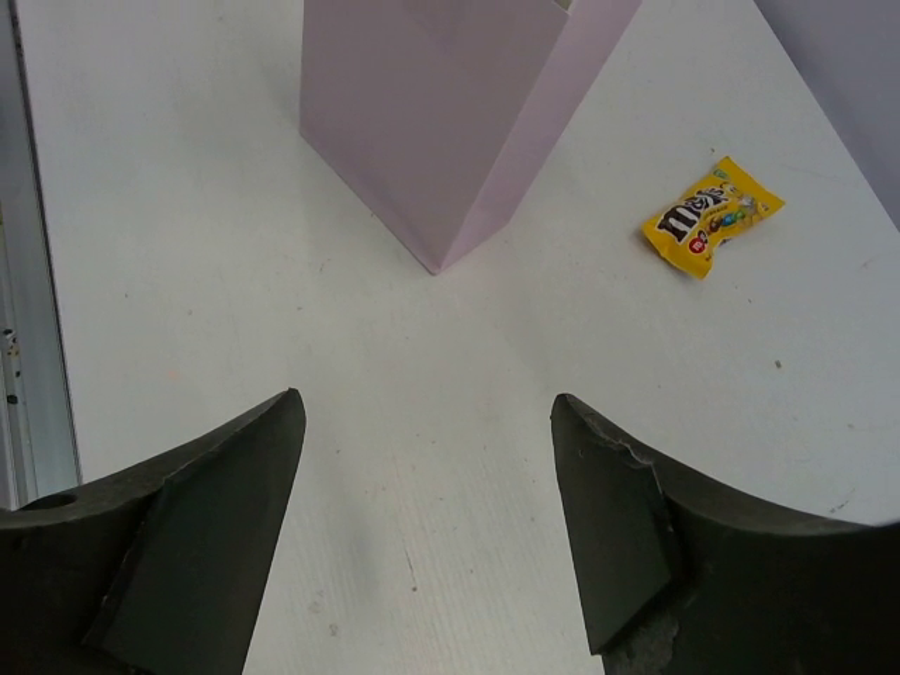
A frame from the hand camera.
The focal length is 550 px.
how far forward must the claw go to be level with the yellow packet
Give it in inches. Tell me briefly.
Roughly 11.5 inches.
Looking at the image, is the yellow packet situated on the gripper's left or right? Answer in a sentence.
That's right.
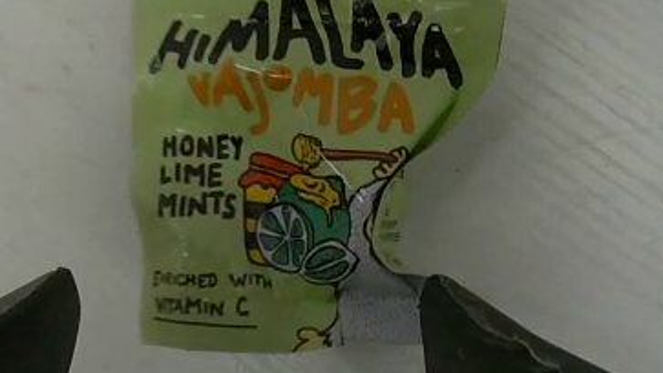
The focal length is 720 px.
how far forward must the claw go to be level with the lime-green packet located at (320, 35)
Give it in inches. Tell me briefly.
Roughly 2.0 inches.
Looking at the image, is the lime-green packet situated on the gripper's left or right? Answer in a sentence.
That's right.
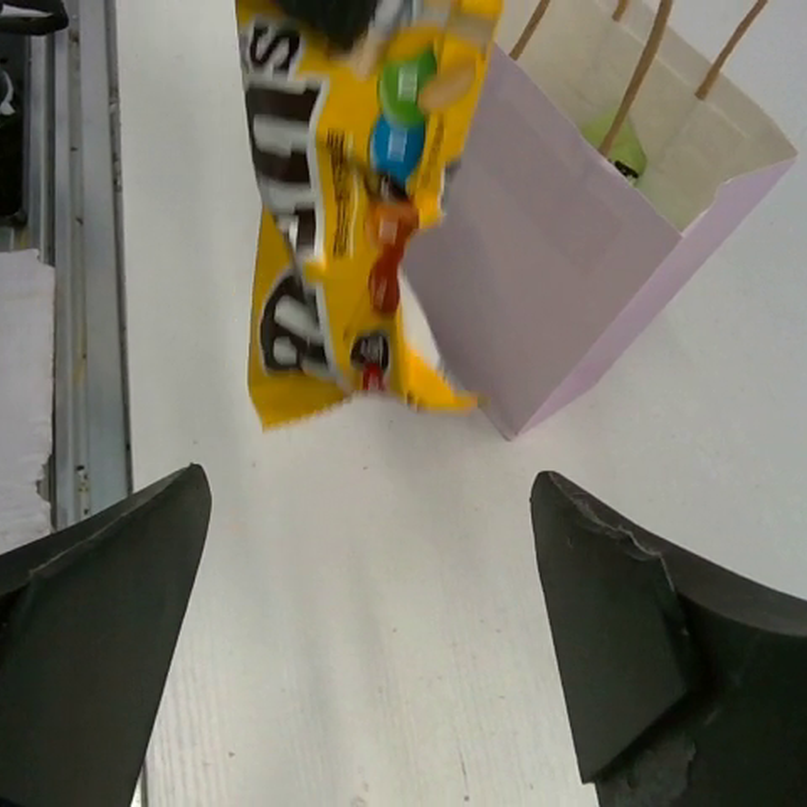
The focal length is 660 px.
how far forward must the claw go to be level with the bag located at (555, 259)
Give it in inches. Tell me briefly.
Roughly 6.4 inches.
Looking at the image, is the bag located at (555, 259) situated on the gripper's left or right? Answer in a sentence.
That's right.
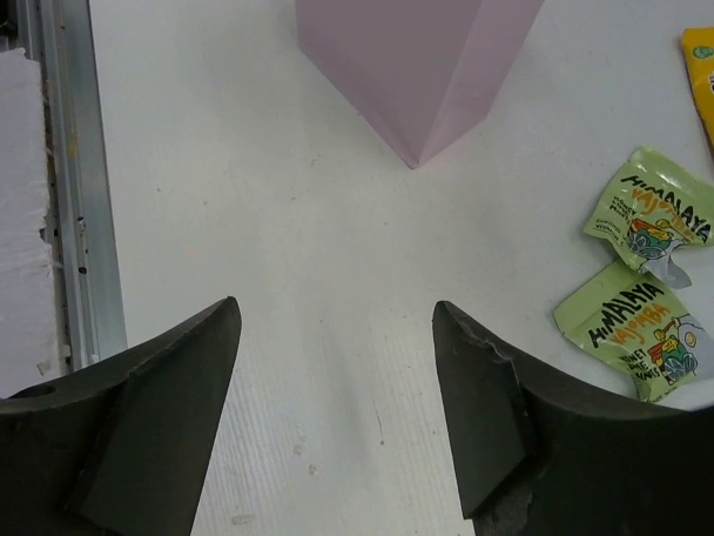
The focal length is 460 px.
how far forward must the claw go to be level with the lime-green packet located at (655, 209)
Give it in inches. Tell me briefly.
Roughly 6.5 inches.
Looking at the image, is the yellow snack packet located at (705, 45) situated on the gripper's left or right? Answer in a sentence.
That's right.
